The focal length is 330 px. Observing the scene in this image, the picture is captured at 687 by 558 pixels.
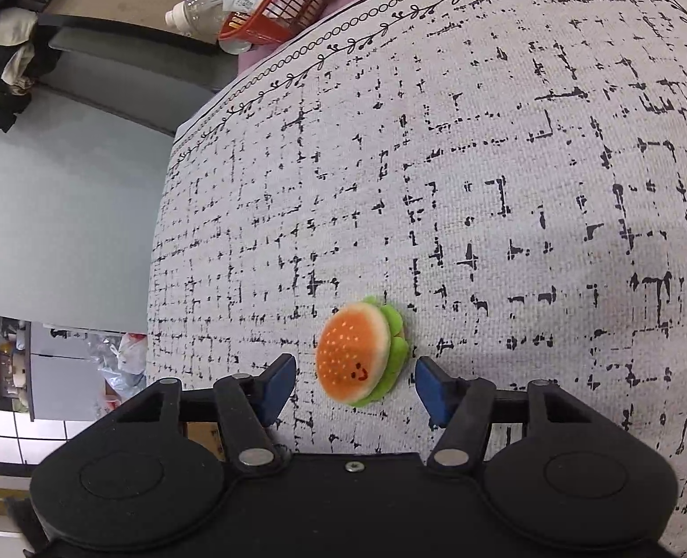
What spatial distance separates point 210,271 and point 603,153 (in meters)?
0.336

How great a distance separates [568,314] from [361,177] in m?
0.150

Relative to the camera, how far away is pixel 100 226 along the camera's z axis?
40.85 inches

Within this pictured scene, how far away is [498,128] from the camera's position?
151mm

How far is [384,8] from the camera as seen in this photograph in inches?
8.47

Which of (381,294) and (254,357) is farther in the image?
(254,357)

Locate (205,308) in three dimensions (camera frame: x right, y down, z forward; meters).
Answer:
(-0.144, 0.030, 0.325)

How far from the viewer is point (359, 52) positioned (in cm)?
22.9

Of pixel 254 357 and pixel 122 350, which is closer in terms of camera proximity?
pixel 254 357

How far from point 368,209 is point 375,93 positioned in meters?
0.092

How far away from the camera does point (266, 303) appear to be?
0.261 metres

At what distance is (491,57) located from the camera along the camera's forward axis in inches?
6.07

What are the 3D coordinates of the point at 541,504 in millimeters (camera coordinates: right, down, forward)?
(32, 37, 38)

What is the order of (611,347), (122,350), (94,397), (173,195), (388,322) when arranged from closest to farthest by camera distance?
(611,347) < (388,322) < (173,195) < (122,350) < (94,397)

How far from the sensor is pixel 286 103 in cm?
27.6

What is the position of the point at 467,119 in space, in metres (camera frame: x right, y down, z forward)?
(0.069, -0.091, 0.164)

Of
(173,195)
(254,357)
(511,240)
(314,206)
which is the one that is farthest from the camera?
(173,195)

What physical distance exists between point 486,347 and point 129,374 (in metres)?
1.574

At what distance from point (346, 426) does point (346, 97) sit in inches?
9.26

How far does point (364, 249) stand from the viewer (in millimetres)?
203

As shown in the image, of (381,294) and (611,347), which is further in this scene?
(381,294)

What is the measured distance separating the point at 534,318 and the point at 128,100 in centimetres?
146.4

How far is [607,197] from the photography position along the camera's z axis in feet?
0.366
